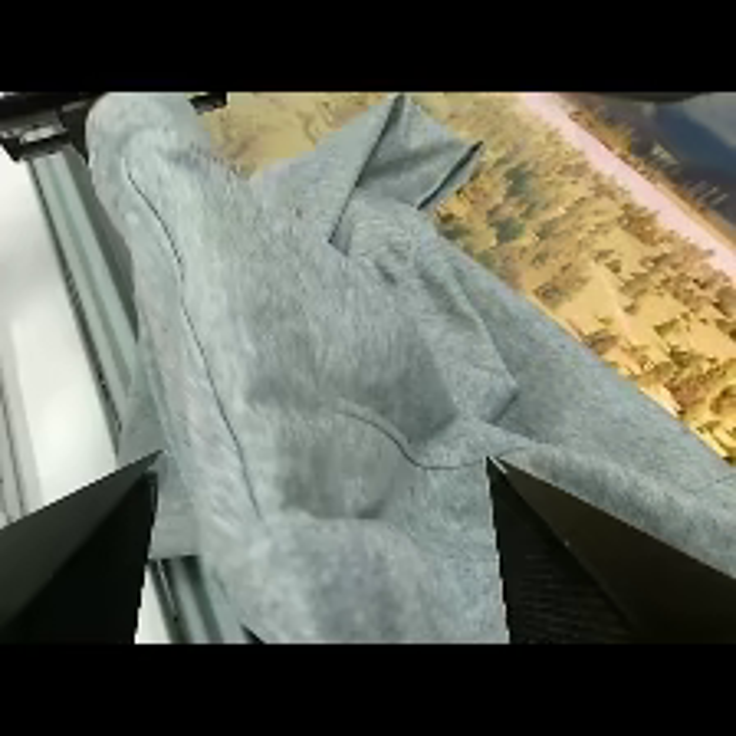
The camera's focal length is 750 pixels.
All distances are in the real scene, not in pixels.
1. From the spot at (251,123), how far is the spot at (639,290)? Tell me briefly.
About 43 centimetres, straight-line.
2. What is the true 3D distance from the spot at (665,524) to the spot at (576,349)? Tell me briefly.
13 centimetres or so.
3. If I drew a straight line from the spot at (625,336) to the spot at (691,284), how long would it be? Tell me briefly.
Looks like 6 centimetres.
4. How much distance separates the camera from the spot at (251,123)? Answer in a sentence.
That's 77 centimetres.
